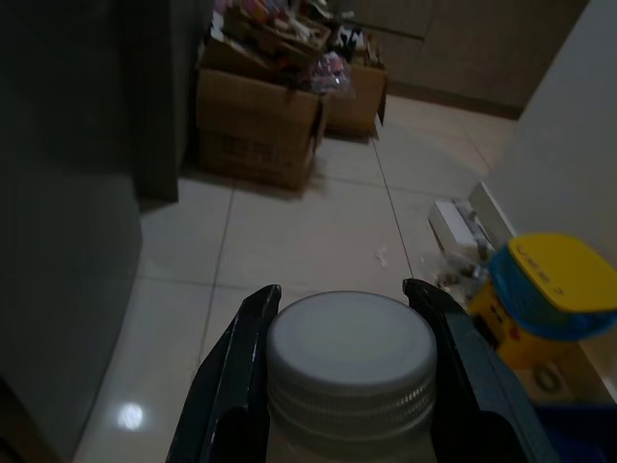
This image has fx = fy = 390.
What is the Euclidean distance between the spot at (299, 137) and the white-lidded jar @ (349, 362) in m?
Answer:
1.096
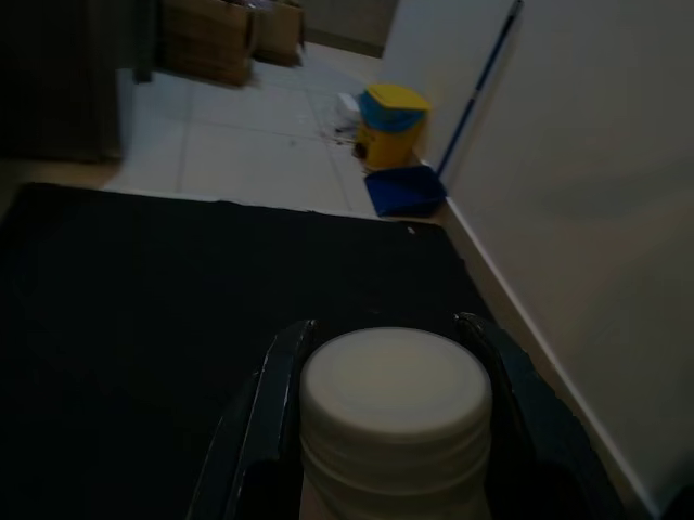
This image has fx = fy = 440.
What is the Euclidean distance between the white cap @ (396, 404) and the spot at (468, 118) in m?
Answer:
1.454
